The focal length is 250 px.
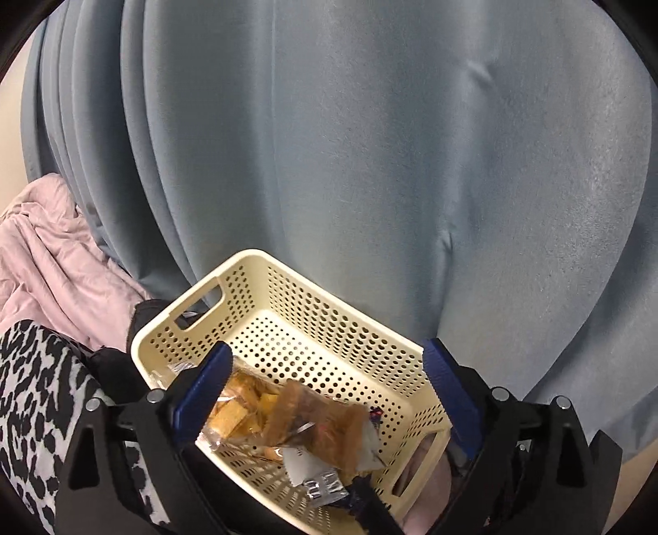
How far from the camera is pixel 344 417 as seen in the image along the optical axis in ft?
0.574

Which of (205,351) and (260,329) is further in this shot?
(260,329)

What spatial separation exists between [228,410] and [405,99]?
0.259 meters

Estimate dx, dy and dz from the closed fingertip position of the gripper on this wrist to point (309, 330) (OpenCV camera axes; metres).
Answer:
(-0.023, 0.040, 0.184)

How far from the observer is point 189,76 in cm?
15.2

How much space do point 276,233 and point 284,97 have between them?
0.561ft

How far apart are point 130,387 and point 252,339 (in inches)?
7.10

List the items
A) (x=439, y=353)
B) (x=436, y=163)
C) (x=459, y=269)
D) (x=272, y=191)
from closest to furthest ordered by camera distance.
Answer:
(x=439, y=353) < (x=436, y=163) < (x=459, y=269) < (x=272, y=191)

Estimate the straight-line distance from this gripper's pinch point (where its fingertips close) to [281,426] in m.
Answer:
0.092

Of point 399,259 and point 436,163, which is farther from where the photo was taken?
point 399,259

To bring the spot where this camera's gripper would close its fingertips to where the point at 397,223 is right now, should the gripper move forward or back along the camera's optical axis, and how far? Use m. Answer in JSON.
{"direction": "forward", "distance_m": 0.056}

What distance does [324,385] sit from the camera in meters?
0.295

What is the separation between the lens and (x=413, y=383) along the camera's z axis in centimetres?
25.0

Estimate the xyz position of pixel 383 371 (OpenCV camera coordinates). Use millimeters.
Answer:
(63, 114, 269)

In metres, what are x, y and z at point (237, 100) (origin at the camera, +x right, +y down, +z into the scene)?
(-0.091, -0.172, 0.200)

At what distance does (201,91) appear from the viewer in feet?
0.559

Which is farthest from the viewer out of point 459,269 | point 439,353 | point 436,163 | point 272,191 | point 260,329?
point 260,329

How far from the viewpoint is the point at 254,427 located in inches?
7.01

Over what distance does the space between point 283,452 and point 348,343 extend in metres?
0.140

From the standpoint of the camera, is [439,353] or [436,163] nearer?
[439,353]

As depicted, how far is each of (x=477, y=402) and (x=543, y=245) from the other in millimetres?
113

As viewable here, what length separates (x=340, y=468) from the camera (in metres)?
0.143

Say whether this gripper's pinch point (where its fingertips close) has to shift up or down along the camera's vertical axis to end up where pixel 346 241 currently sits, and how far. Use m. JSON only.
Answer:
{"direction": "up", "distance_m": 0.060}

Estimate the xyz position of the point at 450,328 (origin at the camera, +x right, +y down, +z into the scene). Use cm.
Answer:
(11.5, 5.3, 21.4)

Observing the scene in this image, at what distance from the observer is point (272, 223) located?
0.306 metres

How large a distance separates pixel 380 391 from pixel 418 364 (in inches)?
3.30

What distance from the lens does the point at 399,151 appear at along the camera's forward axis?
150mm
